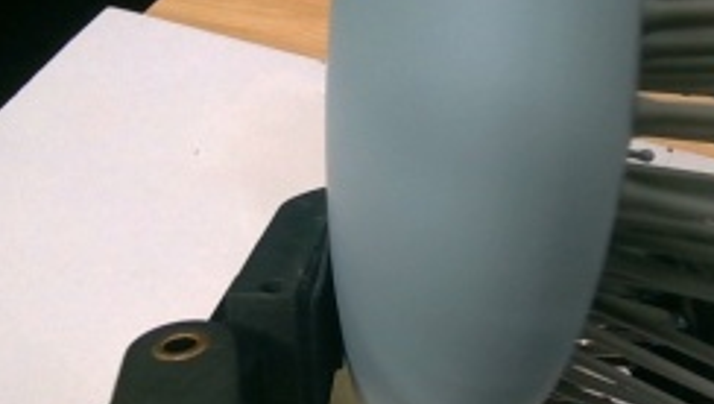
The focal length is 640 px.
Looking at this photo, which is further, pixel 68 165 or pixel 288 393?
pixel 68 165

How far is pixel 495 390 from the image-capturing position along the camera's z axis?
0.07 meters

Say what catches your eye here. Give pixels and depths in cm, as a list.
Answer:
- hairbrush (481, 165): 5.2 cm

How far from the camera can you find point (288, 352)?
0.08m

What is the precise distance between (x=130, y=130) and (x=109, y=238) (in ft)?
0.26

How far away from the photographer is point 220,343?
0.241ft

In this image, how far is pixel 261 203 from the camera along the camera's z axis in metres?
0.32

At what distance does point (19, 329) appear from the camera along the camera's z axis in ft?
1.05

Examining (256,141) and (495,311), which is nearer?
(495,311)

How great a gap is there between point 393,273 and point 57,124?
0.40 metres

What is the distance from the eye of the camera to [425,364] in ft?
0.22

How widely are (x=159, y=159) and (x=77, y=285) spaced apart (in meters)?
0.08

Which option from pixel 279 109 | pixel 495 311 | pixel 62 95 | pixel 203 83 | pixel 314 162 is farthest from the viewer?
pixel 62 95

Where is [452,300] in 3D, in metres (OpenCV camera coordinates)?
(0.009, 0.009, 0.060)

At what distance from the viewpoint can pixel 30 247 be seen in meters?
0.35

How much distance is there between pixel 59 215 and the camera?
1.186 ft

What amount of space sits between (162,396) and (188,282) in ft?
0.82

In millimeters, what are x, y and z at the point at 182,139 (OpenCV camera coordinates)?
(-96, -35, 370)
